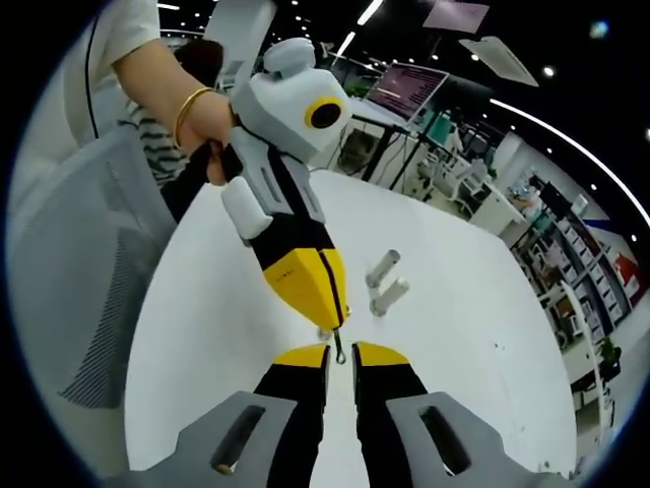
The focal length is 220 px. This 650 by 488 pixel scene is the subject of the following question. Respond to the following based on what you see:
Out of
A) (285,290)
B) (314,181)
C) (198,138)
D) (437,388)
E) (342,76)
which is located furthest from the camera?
(342,76)

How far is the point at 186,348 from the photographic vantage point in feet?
0.53

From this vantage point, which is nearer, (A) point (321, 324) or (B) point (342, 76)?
(A) point (321, 324)

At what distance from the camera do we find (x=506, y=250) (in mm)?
763

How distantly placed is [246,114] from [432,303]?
36.9cm

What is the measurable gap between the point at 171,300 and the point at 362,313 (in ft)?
0.79

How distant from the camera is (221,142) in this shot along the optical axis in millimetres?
129

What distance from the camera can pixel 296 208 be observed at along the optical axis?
0.478 ft

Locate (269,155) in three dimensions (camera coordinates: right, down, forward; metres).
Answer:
(-0.046, -0.066, 0.137)

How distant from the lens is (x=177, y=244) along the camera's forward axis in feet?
0.77

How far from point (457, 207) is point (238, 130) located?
4.04m

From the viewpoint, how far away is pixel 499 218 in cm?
259.9

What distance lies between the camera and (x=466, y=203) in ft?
10.50

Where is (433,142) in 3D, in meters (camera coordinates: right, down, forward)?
(0.830, -0.894, 1.530)

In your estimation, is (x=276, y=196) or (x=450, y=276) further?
(x=450, y=276)

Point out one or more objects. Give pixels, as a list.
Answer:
- thin cotter pin (338, 349)

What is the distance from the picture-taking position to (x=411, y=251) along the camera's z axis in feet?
1.39

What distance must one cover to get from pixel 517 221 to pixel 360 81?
4.19 meters
